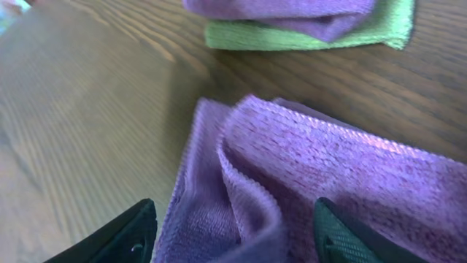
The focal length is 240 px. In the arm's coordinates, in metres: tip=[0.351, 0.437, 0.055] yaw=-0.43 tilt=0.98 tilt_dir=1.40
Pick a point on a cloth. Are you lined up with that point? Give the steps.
Cloth: at (387, 28)
Where the gripper would land if lowered vertically: (266, 232)
Error right in the image: about 0.096 m
Error up in the image: about 0.124 m
Image right, in the arm's axes = (cos(yaw), sin(yaw)) = (cos(-0.43), sin(-0.43)) = (0.909, -0.417)
Image up, in the arm's axes = (-sin(yaw), cos(yaw)) = (0.417, 0.909)
Move = error right * image right + error up * image up = 0.096 * (0.909, -0.417) + 0.124 * (0.417, 0.909) = (0.139, 0.073) m
Goal = tip + move = (0.351, 0.437) + (0.139, 0.073) = (0.490, 0.510) m
Length of the move = sqrt(0.139^2 + 0.073^2) = 0.157 m
Lined up (within 0.02 m)? 0.157 >= 0.02, so no
